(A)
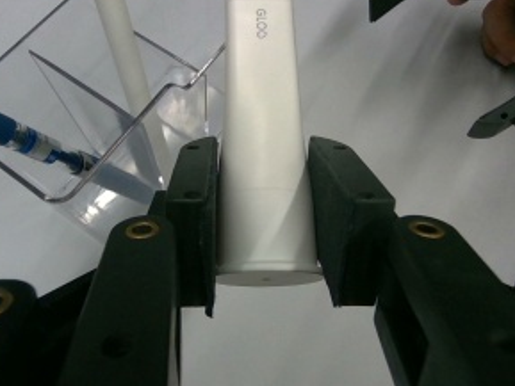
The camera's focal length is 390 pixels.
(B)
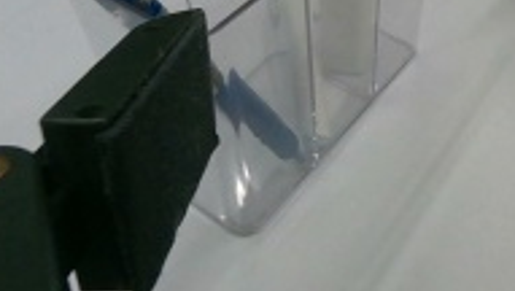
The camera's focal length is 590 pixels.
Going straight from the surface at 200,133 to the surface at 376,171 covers 15.1 cm.
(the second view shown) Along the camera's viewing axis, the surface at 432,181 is 23.4 cm out.
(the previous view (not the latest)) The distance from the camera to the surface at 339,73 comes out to 28.3 cm.
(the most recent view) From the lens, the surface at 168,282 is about 22.5 cm away.
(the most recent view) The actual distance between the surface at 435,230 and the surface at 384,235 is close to 2.0 cm.
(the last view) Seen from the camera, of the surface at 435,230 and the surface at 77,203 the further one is the surface at 435,230.
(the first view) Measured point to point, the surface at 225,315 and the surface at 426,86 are 21.5 cm apart.
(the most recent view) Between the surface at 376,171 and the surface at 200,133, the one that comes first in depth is the surface at 200,133.
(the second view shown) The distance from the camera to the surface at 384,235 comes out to 22.3 cm.
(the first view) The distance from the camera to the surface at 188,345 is 21.2 cm.
